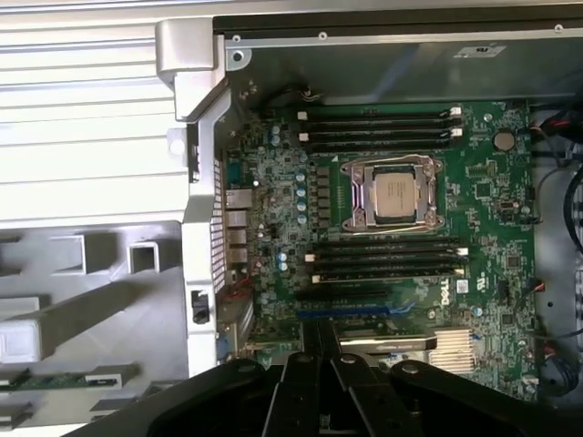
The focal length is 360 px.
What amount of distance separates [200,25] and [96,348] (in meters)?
0.334

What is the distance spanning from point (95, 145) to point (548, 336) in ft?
1.659

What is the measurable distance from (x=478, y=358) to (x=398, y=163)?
0.695ft

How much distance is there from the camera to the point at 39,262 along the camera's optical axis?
1.218 feet

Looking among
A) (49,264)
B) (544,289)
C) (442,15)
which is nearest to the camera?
(442,15)

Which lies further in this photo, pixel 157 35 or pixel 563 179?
pixel 563 179

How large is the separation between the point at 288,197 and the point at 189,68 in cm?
17.2

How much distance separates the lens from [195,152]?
223 millimetres

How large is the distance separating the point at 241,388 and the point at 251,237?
266 mm

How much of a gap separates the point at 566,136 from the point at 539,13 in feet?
0.638

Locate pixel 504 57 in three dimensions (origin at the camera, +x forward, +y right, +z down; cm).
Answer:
(25.0, 15.1, -11.7)

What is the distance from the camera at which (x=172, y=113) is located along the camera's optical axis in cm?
37.6

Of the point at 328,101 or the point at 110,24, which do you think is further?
the point at 110,24

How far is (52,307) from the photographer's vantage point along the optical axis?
26.5cm

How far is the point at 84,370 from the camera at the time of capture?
1.222 ft

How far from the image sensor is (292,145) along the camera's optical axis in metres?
0.355

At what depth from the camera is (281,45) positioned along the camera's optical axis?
20.7cm

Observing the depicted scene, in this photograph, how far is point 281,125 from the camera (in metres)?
0.355

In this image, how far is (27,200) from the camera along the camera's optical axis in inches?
14.89

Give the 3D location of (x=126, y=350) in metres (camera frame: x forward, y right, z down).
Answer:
(0.373, -0.173, 0.134)

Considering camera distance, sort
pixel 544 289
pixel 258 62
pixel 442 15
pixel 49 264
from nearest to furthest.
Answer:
pixel 442 15
pixel 258 62
pixel 544 289
pixel 49 264

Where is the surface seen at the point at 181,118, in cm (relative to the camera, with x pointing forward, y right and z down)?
(21.5, -6.6, -6.3)
